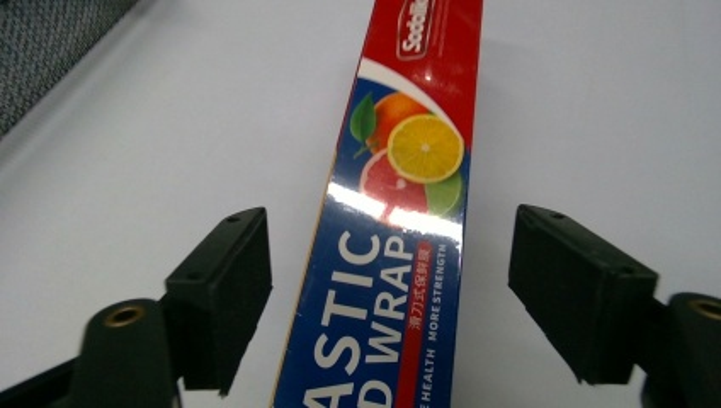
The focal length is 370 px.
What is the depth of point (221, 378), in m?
0.069
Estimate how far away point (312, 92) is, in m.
0.235
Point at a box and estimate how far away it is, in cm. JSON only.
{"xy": [371, 339], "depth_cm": 11.7}
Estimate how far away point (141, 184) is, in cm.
21.2
